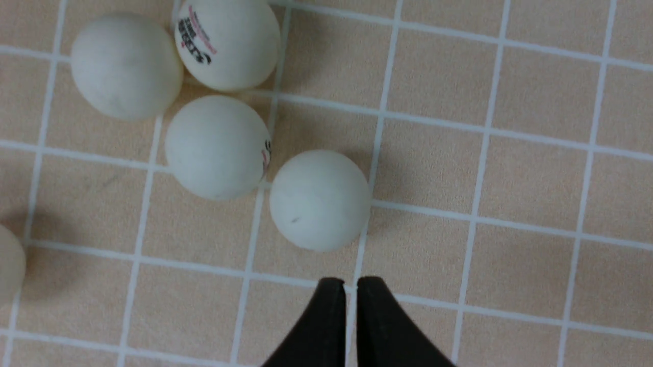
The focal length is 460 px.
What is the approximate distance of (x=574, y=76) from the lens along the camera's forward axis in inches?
8.28

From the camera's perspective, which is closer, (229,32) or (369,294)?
(369,294)

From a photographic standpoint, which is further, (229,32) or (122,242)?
(122,242)

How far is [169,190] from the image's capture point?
0.666ft

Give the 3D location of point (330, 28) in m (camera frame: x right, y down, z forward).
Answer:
(-0.003, -0.072, 0.206)

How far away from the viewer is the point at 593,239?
211mm

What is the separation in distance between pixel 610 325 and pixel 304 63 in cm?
18.2

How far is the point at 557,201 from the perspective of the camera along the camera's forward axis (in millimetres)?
210

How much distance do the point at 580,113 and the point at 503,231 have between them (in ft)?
0.210

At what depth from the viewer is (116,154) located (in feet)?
0.663

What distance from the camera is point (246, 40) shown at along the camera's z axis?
0.552ft

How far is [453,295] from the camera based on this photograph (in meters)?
0.208

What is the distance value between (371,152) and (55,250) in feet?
0.471

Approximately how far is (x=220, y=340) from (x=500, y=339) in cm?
12.5

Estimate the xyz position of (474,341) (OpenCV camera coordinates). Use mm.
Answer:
(62, 67, 208)

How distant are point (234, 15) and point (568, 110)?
15.0cm

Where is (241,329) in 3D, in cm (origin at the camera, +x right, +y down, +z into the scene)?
(-4.2, 6.1, 20.4)

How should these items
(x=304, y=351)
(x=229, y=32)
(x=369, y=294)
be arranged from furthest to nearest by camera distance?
(x=229, y=32), (x=369, y=294), (x=304, y=351)

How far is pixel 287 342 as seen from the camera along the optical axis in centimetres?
8.5

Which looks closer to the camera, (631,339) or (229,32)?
(229,32)

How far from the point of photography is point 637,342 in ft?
0.694

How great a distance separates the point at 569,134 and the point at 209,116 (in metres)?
0.157

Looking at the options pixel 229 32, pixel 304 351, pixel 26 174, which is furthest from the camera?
pixel 26 174
